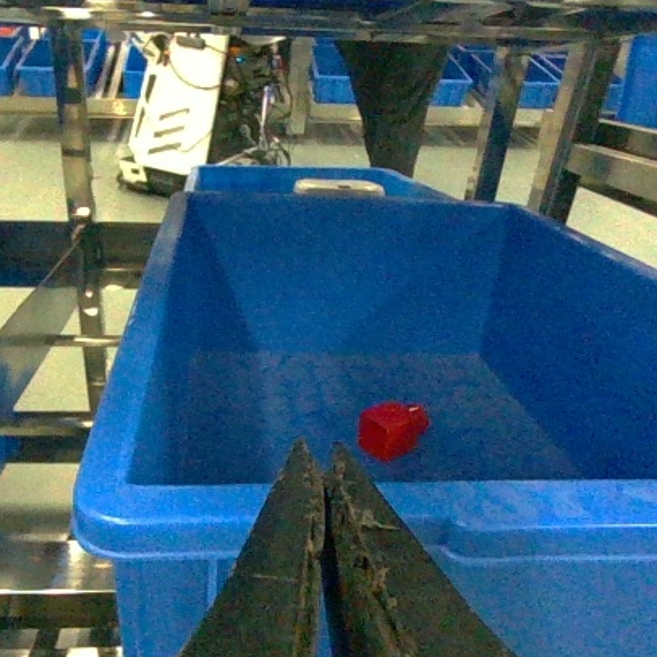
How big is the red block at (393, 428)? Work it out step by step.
Real span ≈ 4.6 cm
Edges: (391, 459), (396, 403)
Span in pixels = √((396 - 391)² + (459 - 403)²) = 56 px
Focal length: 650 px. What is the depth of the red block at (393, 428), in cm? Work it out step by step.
Depth = focal length × real span / span in pixels = 650 × 4.6 / 56 = 53.4 cm
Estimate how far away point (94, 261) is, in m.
1.074
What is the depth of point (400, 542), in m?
0.075
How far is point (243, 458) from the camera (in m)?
0.523
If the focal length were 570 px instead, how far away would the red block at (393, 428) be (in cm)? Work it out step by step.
Depth = focal length × real span / span in pixels = 570 × 4.6 / 56 = 46.8 cm
